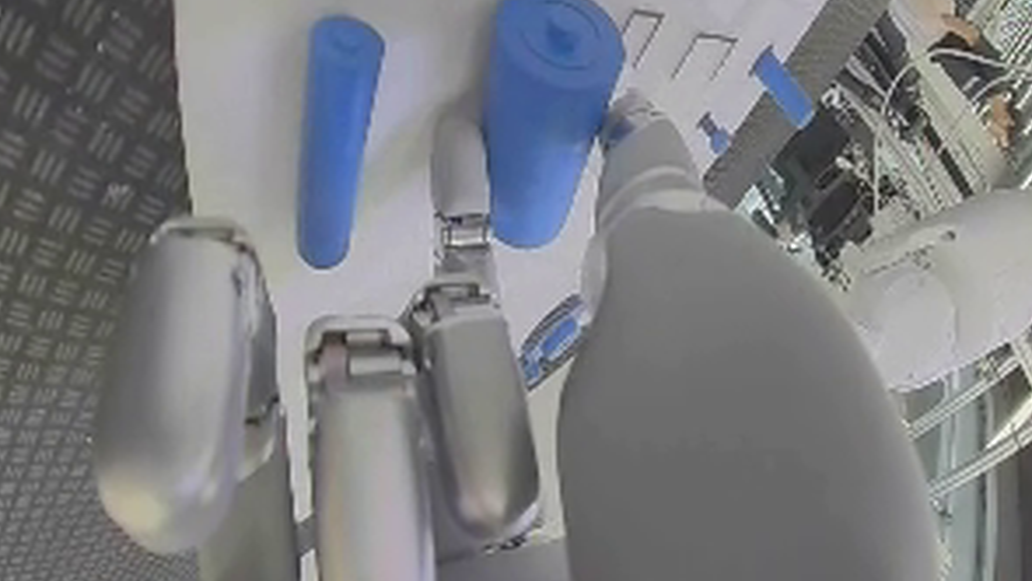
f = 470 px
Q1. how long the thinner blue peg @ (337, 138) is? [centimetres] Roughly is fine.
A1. Around 5 cm, longest side.

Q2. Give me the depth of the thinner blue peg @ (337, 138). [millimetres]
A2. 84 mm from the camera.

